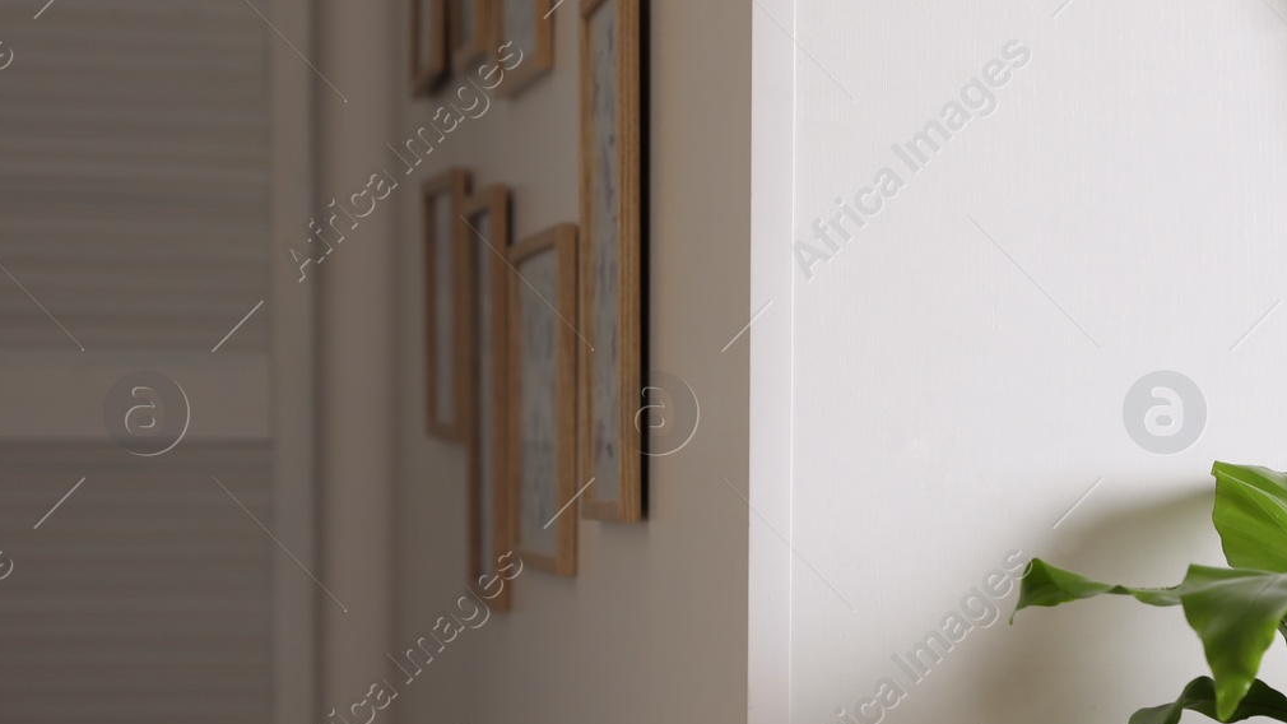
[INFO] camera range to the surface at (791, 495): 1.24 m
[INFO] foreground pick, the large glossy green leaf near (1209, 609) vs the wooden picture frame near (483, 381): the large glossy green leaf
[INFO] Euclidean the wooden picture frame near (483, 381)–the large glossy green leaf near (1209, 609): 1.10 m
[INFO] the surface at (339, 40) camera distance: 2.19 m
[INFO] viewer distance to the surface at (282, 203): 2.19 m
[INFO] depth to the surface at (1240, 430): 1.29 m
